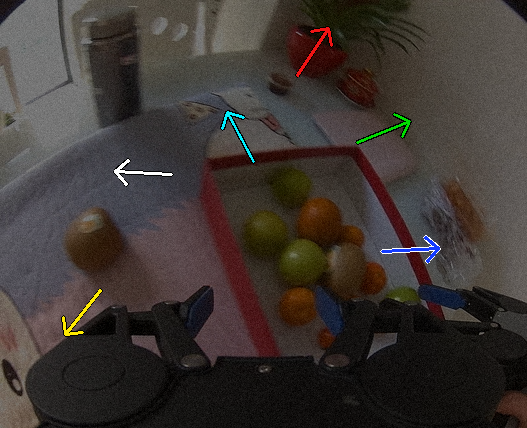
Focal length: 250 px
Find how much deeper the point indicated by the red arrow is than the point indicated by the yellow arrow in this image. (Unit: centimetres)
21.7 centimeters.

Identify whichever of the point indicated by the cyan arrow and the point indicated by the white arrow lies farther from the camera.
The point indicated by the cyan arrow.

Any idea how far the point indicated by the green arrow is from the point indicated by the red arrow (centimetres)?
30.6 centimeters.

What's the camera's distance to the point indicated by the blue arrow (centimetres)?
39.7 centimeters.

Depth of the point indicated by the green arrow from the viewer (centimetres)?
50.2 centimeters.

